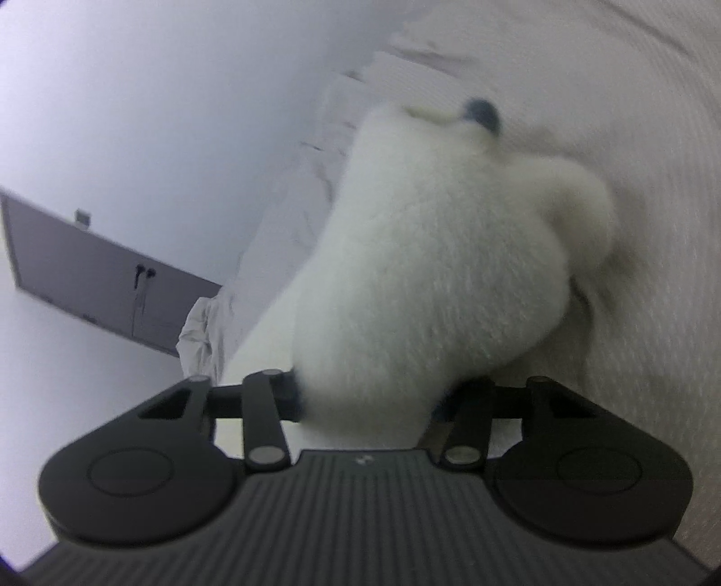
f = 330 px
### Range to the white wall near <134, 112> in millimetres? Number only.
968

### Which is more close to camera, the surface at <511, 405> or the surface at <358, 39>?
surface at <511, 405>

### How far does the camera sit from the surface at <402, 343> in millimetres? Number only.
91

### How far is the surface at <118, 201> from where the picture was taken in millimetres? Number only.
1211

